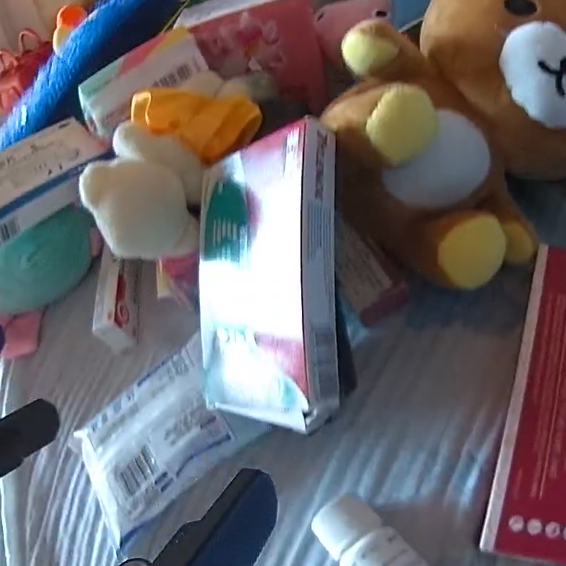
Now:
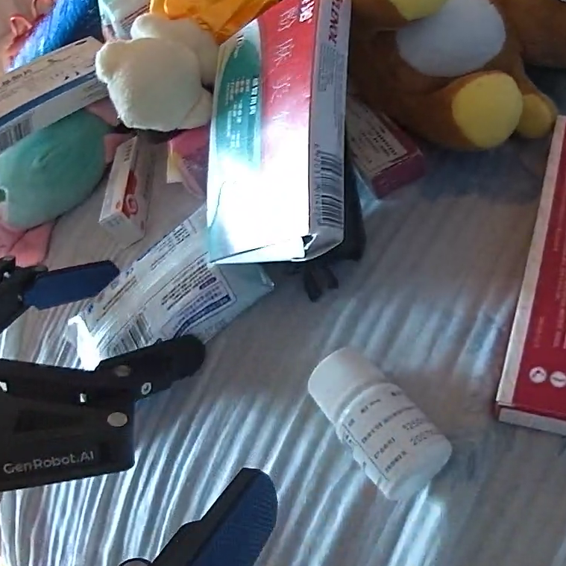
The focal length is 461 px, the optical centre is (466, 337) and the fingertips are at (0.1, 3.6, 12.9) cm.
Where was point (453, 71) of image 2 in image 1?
[438, 204]
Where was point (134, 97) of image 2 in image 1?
[121, 231]
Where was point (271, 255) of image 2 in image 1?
[271, 416]
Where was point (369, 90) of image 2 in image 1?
[354, 214]
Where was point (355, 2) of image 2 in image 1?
[339, 142]
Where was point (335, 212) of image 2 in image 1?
[331, 384]
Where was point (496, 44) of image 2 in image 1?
[481, 172]
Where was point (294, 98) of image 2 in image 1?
[282, 256]
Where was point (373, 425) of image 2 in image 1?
out of view
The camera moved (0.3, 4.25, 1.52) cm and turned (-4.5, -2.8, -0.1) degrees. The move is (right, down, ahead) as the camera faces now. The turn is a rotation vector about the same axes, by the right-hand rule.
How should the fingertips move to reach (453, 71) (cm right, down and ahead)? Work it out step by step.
In image 1: (438, 204)
Lens distortion: too large to triangulate
Depth by eye ≈ 17.6 cm
Right of the camera ≈ -0.6 cm
Down from the camera ≈ -11.5 cm
From the fingertips = (right, down, depth) - fingertips = (-0.6, -11.5, 17.6) - (0.1, 3.6, 12.9) = (-0.7, -15.1, 4.7) cm
Between the fingers? no
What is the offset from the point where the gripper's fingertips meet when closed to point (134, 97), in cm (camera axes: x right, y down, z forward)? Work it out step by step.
In image 1: (121, 231)
Lens distortion: too large to triangulate
Depth by eye ≈ 13.0 cm
Right of the camera ≈ -13.4 cm
Down from the camera ≈ -9.7 cm
From the fingertips = (right, down, depth) - fingertips = (-13.4, -9.7, 13.0) - (0.1, 3.6, 12.9) = (-13.5, -13.3, 0.1) cm
Between the fingers? no
